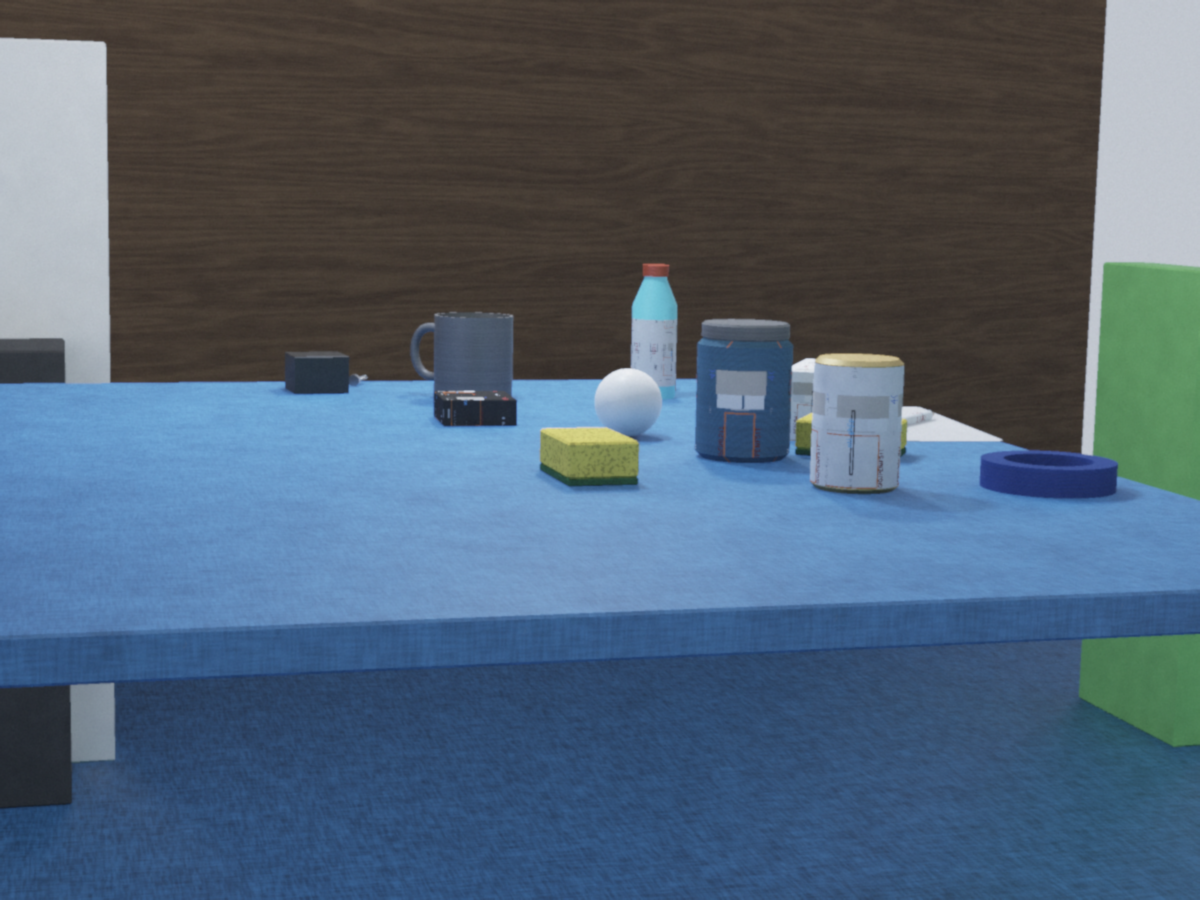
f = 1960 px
**Question:** I'd like to know the width of the can. Measure in meters.
**Answer:** Something like 0.07 m.

**Question:** Okay, and how long is the can? Measure in meters.
**Answer:** About 0.11 m, I think.

**Question:** How far away does the sponge @ (589, 456) sit from the point where this was shot? Measure in meters.
**Answer:** Maybe 1.62 m.

